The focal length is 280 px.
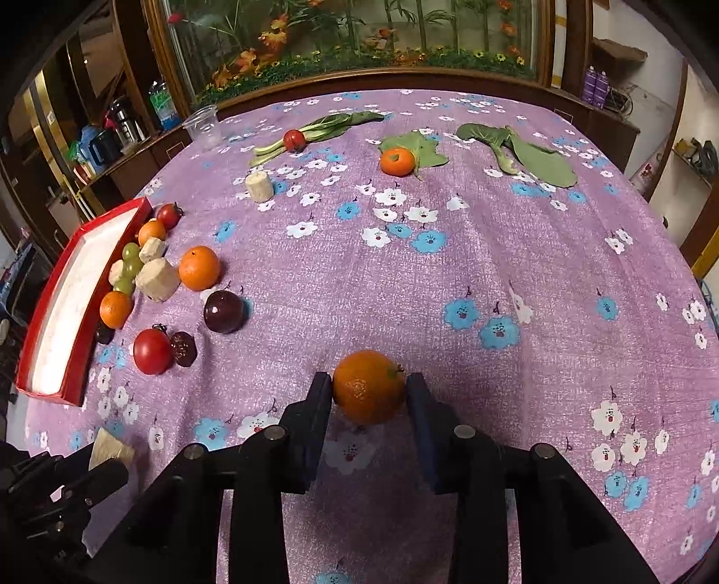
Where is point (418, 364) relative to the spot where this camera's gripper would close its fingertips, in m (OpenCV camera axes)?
(0.027, -0.007, 0.016)

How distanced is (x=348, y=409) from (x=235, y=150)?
0.459 m

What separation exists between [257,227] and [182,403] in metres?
0.162

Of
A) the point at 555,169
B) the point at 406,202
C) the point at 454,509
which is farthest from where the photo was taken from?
the point at 555,169

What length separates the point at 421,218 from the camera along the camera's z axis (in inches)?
8.41

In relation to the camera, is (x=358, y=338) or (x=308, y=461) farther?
(x=358, y=338)

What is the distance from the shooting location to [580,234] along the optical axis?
0.192 m

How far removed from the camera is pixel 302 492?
0.218 feet

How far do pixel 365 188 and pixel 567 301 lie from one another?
0.198 meters

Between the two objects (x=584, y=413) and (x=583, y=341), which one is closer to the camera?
(x=584, y=413)

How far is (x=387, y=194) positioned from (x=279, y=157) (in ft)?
0.621

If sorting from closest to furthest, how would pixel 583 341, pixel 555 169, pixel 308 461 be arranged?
pixel 308 461, pixel 583 341, pixel 555 169

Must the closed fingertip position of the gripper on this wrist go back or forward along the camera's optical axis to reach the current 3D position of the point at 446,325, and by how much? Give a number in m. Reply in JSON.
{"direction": "forward", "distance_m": 0.027}

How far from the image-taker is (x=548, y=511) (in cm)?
4.3

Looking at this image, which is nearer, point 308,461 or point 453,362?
point 308,461

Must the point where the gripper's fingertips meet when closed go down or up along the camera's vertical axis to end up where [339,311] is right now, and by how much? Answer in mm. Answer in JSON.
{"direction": "up", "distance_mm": 35}

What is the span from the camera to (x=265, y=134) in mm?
396

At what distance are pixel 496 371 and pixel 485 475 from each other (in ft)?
0.255

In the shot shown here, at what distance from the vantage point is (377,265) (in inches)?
7.37

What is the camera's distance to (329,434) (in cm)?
12.9

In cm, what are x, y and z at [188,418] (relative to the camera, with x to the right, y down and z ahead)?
(-11.1, 6.8, 13.7)

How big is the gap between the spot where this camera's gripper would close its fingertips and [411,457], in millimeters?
42

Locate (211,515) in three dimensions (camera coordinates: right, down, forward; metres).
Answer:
(-0.042, 0.056, 0.050)

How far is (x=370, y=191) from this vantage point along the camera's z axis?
0.785 ft

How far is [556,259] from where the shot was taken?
7.03 inches

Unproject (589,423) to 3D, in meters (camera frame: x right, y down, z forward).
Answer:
(0.129, 0.067, 0.111)

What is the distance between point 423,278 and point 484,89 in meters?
1.301
